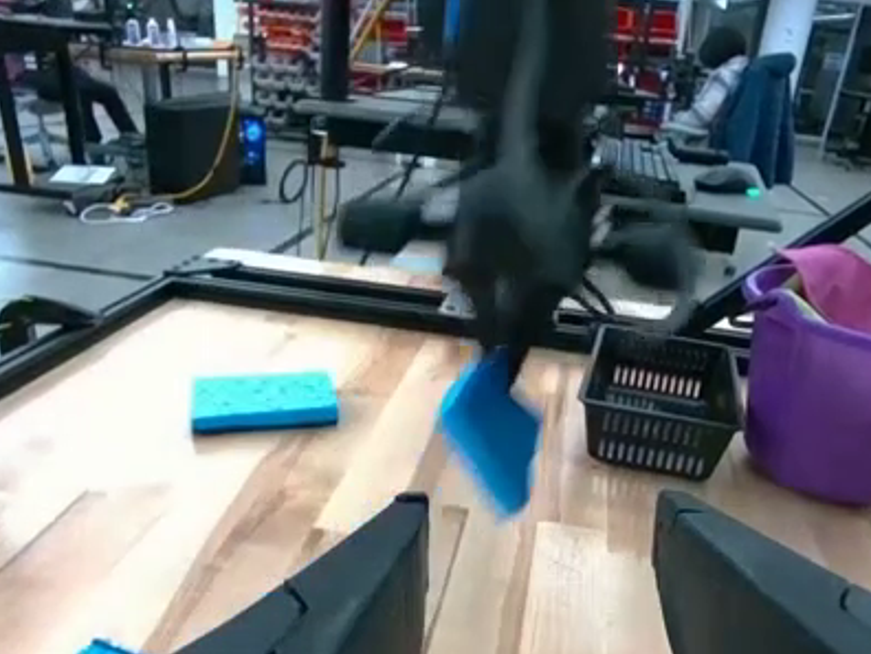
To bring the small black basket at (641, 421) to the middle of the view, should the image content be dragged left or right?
left
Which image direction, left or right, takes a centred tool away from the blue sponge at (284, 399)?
right
